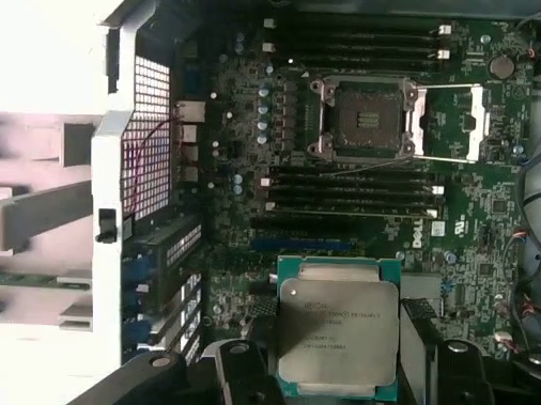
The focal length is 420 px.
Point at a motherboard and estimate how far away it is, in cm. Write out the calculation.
Location: (359, 135)
Endpoints: (199, 175), (513, 187)
Apparent span = √((513 - 199)² + (187 - 175)²) = 314 px
Real span ≈ 28.2 cm
Distance from the camera = focal length · real span / apparent span = 420 · 28.2 / 314 = 37.7 cm
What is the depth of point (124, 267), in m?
0.24
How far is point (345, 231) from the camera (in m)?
0.38
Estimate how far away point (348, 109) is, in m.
0.37
